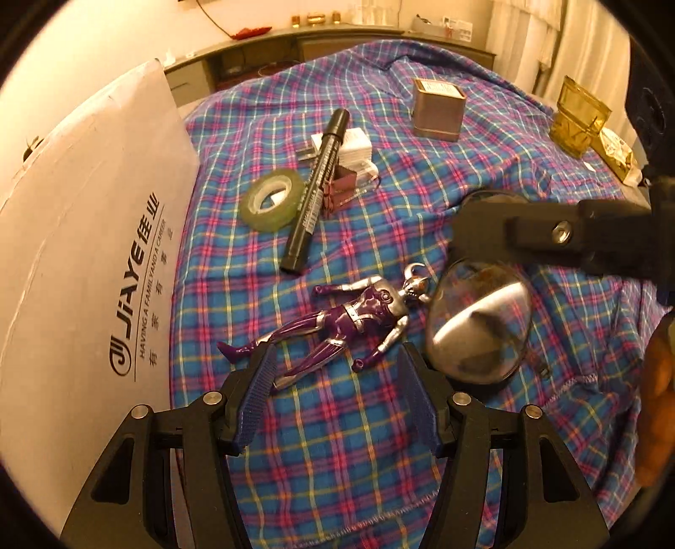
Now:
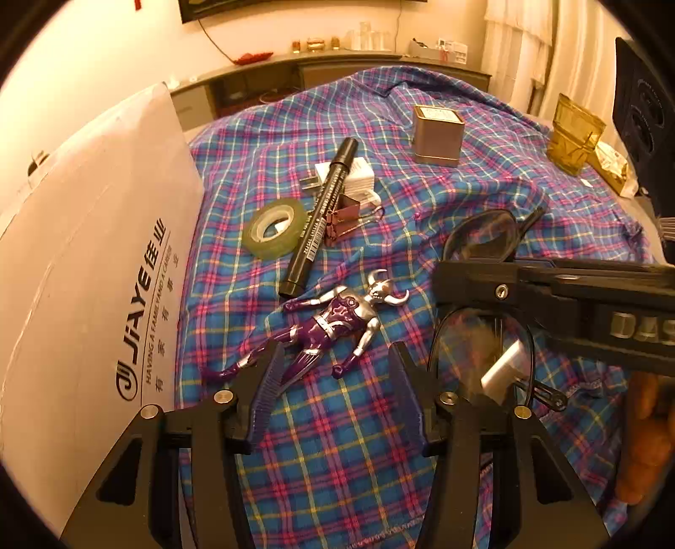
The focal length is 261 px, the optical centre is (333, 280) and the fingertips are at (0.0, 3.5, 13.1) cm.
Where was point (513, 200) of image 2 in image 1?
[517, 179]
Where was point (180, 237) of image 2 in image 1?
[174, 211]
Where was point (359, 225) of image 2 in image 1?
[356, 195]
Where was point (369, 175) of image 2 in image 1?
[366, 145]
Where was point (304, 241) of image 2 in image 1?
[302, 213]
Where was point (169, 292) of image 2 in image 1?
[163, 266]
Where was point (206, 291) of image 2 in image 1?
[202, 264]
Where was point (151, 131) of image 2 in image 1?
[143, 108]
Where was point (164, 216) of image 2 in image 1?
[157, 190]
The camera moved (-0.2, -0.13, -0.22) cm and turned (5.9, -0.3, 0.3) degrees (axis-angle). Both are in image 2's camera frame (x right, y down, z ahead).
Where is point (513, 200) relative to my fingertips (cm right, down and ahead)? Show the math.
In image 1: (517, 179)
Lens distortion: too large to triangulate
Estimated depth ≈ 16.1 cm
Right of the camera ≈ 14.0 cm
Down from the camera ≈ -6.2 cm
From the fingertips = (right, down, depth) - fingertips = (14.0, -6.2, 16.1) - (0.0, 3.5, 13.1) = (14.0, -9.7, 3.0) cm
Would closing now pinch that exact spot? no
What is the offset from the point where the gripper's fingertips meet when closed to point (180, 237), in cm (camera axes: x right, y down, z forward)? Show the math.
In image 1: (174, 211)
Lens distortion: too large to triangulate
Estimated depth ≈ 16.5 cm
Right of the camera ≈ -11.1 cm
Down from the camera ≈ -3.1 cm
From the fingertips = (right, down, depth) - fingertips = (-11.1, -3.1, 16.5) - (0.0, 3.5, 13.1) = (-11.1, -6.6, 3.4) cm
Would closing now pinch that exact spot? no
